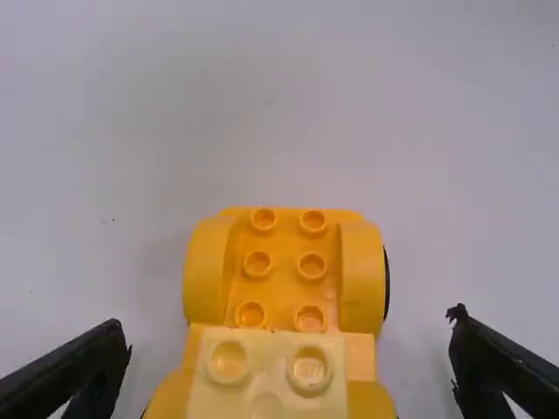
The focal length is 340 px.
Which object lies further away from the lens, the spot at (32, 59) or the spot at (318, 154)? Answer: spot at (32, 59)
Which object lies further away from the lens, the spot at (256, 41) or the spot at (212, 230)? Answer: spot at (256, 41)
Which object lies further away from the lens, the spot at (370, 96) or the spot at (238, 211)? Answer: spot at (370, 96)
